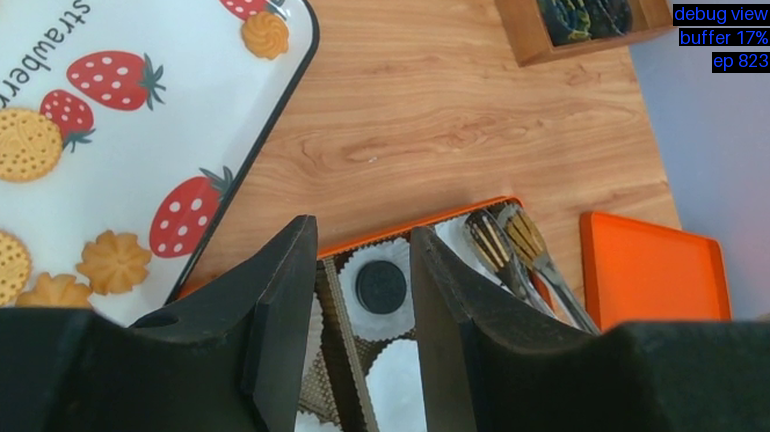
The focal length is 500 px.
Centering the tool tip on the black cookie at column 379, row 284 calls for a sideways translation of 1.3 cm right.
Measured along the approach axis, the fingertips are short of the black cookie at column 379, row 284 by 11.5 cm.
